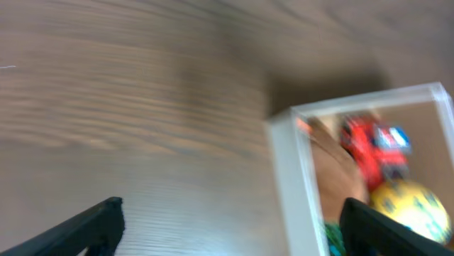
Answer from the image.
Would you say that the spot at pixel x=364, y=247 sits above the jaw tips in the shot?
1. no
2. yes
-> 1
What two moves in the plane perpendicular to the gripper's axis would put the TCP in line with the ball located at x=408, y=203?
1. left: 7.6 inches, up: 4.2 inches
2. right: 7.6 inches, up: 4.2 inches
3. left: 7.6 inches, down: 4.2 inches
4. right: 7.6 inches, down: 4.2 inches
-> 4
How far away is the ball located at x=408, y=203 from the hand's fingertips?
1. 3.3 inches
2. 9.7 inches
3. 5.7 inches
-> 2
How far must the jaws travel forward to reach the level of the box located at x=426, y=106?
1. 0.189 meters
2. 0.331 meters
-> 1
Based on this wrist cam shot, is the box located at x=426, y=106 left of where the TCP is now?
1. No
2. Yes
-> 1
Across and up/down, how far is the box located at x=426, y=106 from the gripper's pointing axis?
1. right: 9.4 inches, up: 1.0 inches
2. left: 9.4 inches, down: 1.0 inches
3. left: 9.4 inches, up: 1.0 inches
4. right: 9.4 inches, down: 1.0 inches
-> 4
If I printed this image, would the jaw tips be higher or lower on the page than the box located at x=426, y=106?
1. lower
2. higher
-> 1
